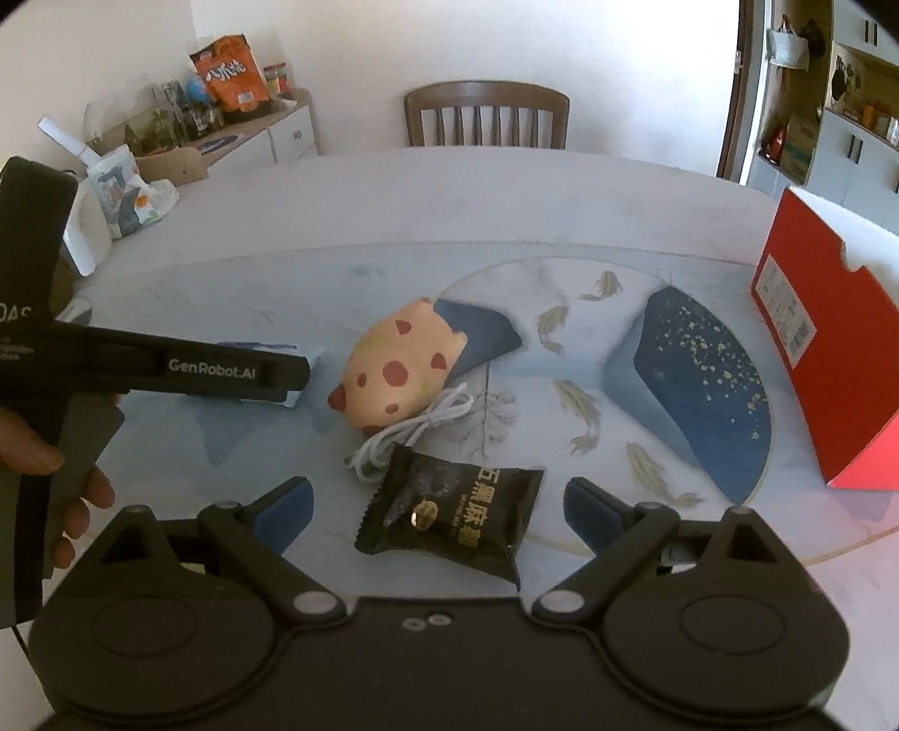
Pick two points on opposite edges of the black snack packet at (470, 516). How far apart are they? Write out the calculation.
Physical size: about 6.4 cm
Endpoints: (374, 497), (526, 528)
Apparent size = sqrt((526 - 374)^2 + (528 - 497)^2) = 155 px
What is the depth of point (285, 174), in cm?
53.6
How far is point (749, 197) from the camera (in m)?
0.47
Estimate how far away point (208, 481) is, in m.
0.21
